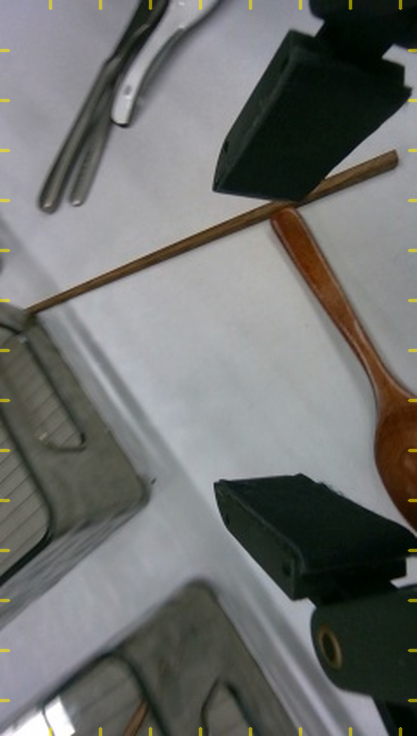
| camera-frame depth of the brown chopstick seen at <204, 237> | 8.6 inches |
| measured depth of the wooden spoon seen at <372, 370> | 6.8 inches |
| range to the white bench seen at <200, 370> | 8.2 inches |
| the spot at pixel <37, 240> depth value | 10.5 inches |
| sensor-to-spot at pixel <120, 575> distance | 8.1 inches |
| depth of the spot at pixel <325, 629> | 2.5 inches |
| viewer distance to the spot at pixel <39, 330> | 9.3 inches |
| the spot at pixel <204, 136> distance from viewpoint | 9.2 inches |
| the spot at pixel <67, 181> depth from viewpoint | 10.3 inches |
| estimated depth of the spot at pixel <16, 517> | 9.1 inches |
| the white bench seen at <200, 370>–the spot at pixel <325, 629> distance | 6.1 inches |
